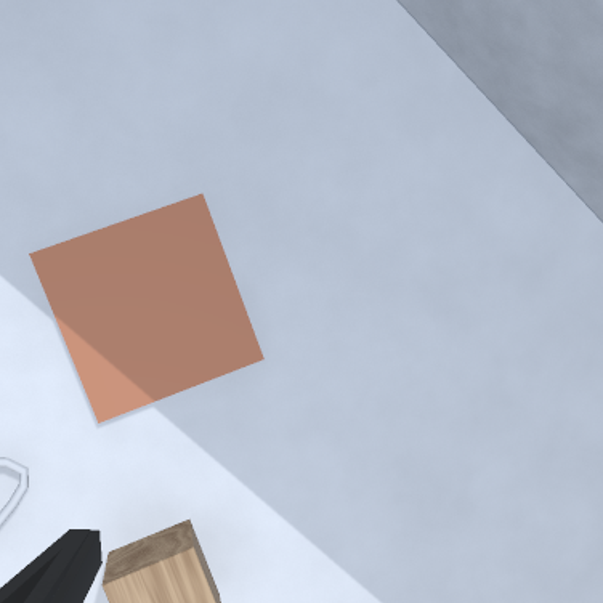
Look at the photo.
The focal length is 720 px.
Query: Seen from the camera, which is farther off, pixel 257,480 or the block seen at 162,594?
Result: Pixel 257,480 is farther.
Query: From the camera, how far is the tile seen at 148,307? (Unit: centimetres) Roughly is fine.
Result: Somewhere near 37 centimetres.
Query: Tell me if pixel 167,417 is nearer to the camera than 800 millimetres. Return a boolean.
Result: True
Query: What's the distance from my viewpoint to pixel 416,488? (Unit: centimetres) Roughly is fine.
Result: 41 centimetres or so.
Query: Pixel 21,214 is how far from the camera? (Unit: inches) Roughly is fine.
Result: Somewhere near 14 inches.
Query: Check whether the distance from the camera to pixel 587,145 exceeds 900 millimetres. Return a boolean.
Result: False
